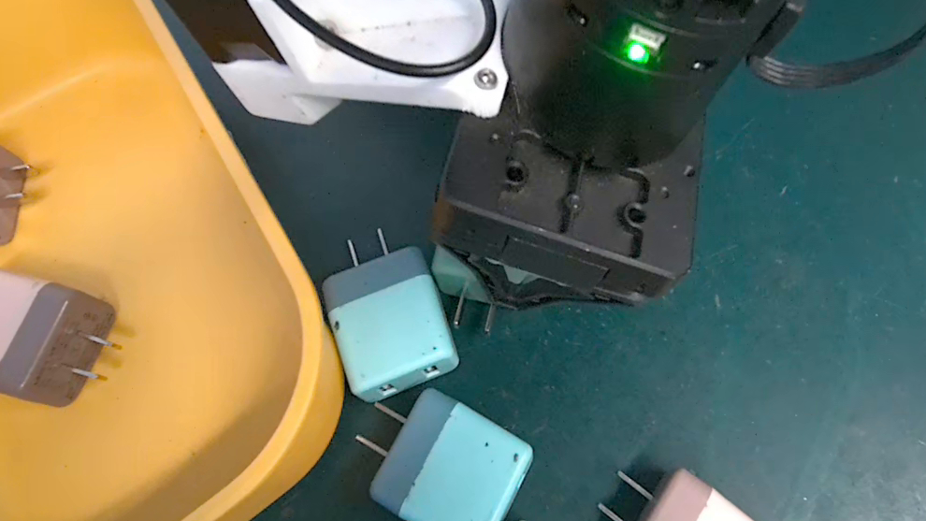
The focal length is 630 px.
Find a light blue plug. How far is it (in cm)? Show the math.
Pixel: (455, 465)
Edge pixels: (395, 441), (510, 505)
Span in the image = √((510 - 395)² + (505 - 441)²) = 132 px
Physical span ≈ 4.4 cm
Distance = focal length × physical span / span in the image = 630 × 4.4 / 132 = 21.0 cm
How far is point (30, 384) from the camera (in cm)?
22.3
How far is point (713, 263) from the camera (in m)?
0.265
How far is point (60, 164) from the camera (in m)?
0.282
